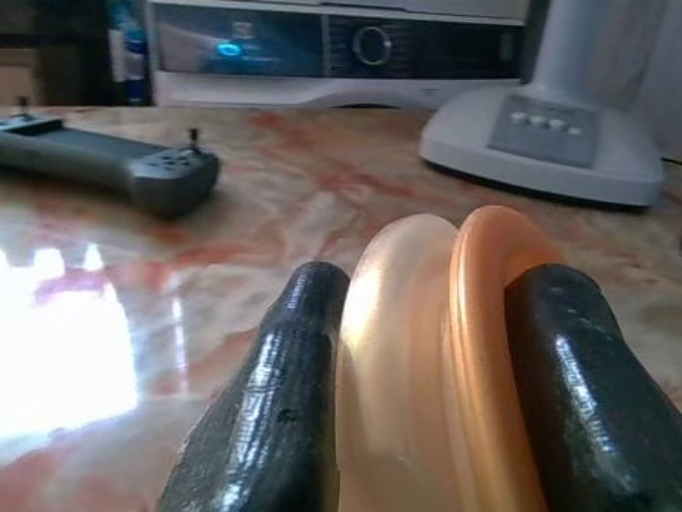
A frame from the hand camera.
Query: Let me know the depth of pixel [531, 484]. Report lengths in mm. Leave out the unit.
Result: 63
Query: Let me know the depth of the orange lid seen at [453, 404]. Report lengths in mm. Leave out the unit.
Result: 72
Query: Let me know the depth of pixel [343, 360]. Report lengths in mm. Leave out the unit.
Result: 83
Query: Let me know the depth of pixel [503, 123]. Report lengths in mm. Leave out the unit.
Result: 491
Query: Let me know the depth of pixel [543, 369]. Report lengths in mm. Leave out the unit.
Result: 68
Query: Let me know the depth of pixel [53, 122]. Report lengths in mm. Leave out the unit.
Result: 448
